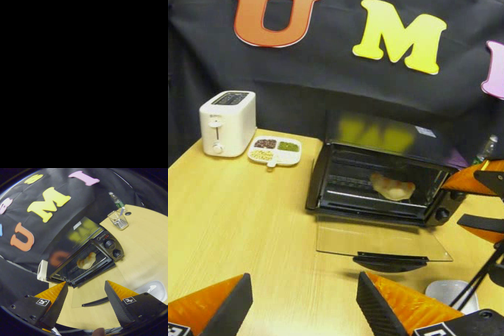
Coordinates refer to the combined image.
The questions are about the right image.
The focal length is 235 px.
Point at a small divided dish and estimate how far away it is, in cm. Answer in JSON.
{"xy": [274, 150], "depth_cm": 65.8}
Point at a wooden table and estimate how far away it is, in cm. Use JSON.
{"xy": [225, 225], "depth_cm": 43.1}
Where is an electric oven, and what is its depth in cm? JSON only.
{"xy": [383, 181], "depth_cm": 48.1}
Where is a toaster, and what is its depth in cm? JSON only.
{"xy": [228, 123], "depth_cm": 54.3}
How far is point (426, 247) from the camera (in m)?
0.441
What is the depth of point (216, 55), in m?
0.679
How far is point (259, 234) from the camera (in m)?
0.427
